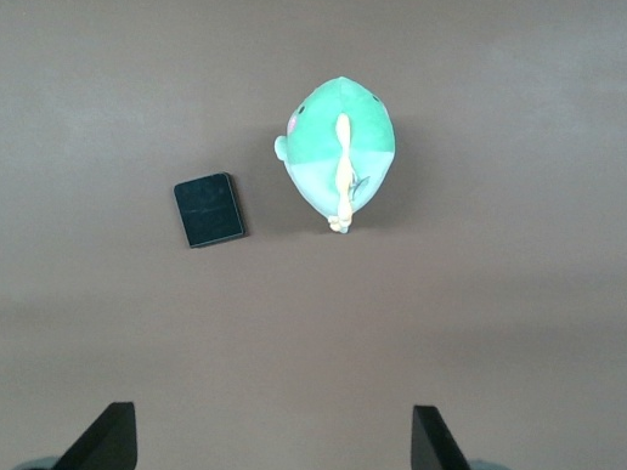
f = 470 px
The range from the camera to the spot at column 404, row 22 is 57 centimeters.
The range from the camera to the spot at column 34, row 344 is 63 centimeters.
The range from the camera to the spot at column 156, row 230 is 61 centimeters.
